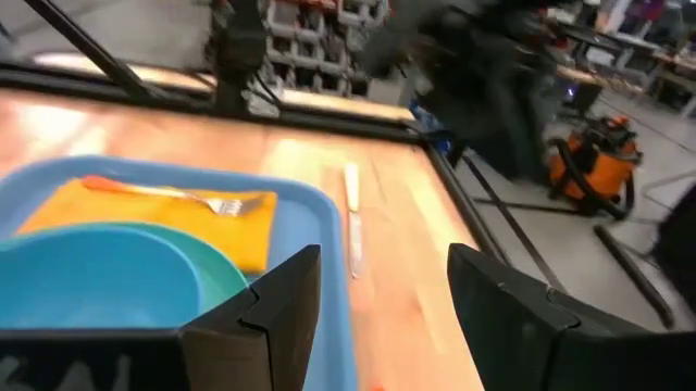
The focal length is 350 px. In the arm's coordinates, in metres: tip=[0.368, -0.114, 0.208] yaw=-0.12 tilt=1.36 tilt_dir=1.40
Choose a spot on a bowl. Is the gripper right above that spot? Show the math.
Bowl: pixel (92, 276)
Going straight down, the gripper lands: below the picture
Offset right in the picture ≈ -0.168 m
Offset up in the picture ≈ 0.097 m
Picture right, in the arm's axes = (cos(yaw), sin(yaw)) = (cos(-0.12), sin(-0.12)) = (0.993, -0.120)
Picture up, in the arm's axes = (-sin(yaw), cos(yaw)) = (0.120, 0.993)
Move = offset right × picture right + offset up × picture up = -0.168 × (0.993, -0.120) + 0.097 × (0.120, 0.993) = (-0.155, 0.116) m
Target = tip + move = (0.368, -0.114) + (-0.155, 0.116) = (0.213, 0.002) m
Length of the move = √((-0.155)² + 0.116²) = 0.194 m
Lined up (within 0.02 m)? 0.194 ≥ 0.02, so no
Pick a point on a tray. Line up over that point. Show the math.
Tray: pixel (306, 212)
Going straight down, the gripper lands: below the picture
Offset right in the picture ≈ -0.026 m
Offset up in the picture ≈ 0.283 m
Picture right, in the arm's axes = (cos(yaw), sin(yaw)) = (cos(-0.12), sin(-0.12)) = (0.993, -0.120)
Picture up, in the arm's axes = (-sin(yaw), cos(yaw)) = (0.120, 0.993)
Move = offset right × picture right + offset up × picture up = -0.026 × (0.993, -0.120) + 0.283 × (0.120, 0.993) = (0.008, 0.284) m
Target = tip + move = (0.368, -0.114) + (0.008, 0.284) = (0.376, 0.170) m
Length of the move = √(0.008² + 0.284²) = 0.284 m
Lined up before the move (within 0.02 m)? 0.284 ≥ 0.02, so no
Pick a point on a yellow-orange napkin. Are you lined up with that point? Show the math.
Yellow-orange napkin: pixel (237, 235)
Going straight down, the gripper lands: below the picture
Offset right in the picture ≈ -0.093 m
Offset up in the picture ≈ 0.212 m
Picture right, in the arm's axes = (cos(yaw), sin(yaw)) = (cos(-0.12), sin(-0.12)) = (0.993, -0.120)
Picture up, in the arm's axes = (-sin(yaw), cos(yaw)) = (0.120, 0.993)
Move = offset right × picture right + offset up × picture up = -0.093 × (0.993, -0.120) + 0.212 × (0.120, 0.993) = (-0.067, 0.222) m
Target = tip + move = (0.368, -0.114) + (-0.067, 0.222) = (0.301, 0.108) m
Length of the move = √((-0.067)² + 0.222²) = 0.232 m
Lined up (within 0.02 m)? 0.232 ≥ 0.02, so no
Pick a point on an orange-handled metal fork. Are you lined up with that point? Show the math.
Orange-handled metal fork: pixel (233, 207)
Going straight down, the gripper lands: below the picture
Offset right in the picture ≈ -0.109 m
Offset up in the picture ≈ 0.253 m
Picture right, in the arm's axes = (cos(yaw), sin(yaw)) = (cos(-0.12), sin(-0.12)) = (0.993, -0.120)
Picture up, in the arm's axes = (-sin(yaw), cos(yaw)) = (0.120, 0.993)
Move = offset right × picture right + offset up × picture up = -0.109 × (0.993, -0.120) + 0.253 × (0.120, 0.993) = (-0.078, 0.264) m
Target = tip + move = (0.368, -0.114) + (-0.078, 0.264) = (0.290, 0.150) m
Length of the move = √((-0.078)² + 0.264²) = 0.275 m
Lined up (within 0.02 m)? 0.275 ≥ 0.02, so no
